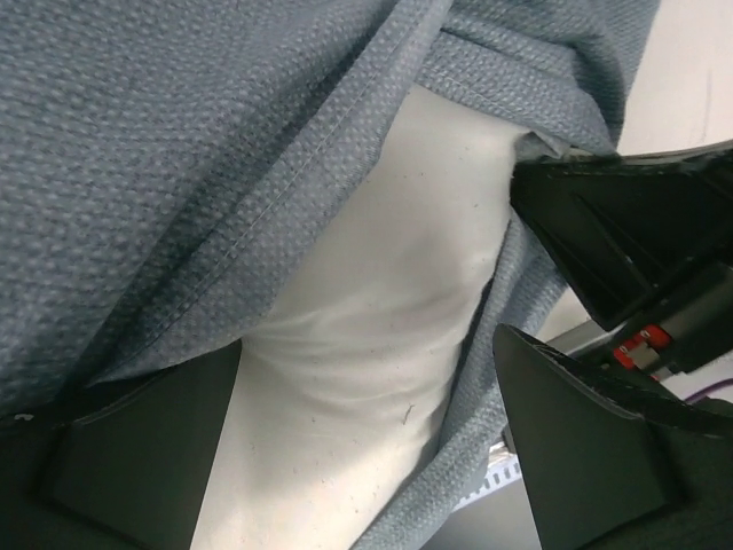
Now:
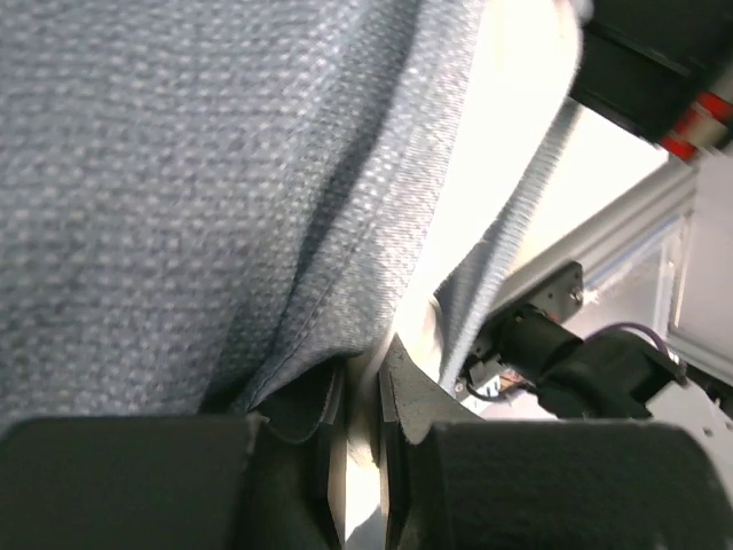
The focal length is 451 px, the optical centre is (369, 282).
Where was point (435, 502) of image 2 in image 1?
on the gripper
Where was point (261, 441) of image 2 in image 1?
on the gripper
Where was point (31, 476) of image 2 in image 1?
on the gripper
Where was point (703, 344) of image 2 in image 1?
out of view
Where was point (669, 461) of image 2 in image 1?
on the gripper
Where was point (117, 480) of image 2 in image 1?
on the gripper
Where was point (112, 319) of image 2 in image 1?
out of view
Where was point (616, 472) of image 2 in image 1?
on the gripper
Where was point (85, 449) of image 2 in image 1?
on the gripper
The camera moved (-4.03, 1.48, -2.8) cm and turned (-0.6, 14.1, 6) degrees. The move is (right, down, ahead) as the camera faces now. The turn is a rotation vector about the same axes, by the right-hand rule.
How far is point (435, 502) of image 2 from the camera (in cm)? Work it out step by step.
Match in image 1: it moves with the camera, so can't triangulate
Depth by eye: about 3.6 cm
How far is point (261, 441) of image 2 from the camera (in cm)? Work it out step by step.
Match in image 1: it moves with the camera, so can't triangulate
Depth by eye: about 3.7 cm
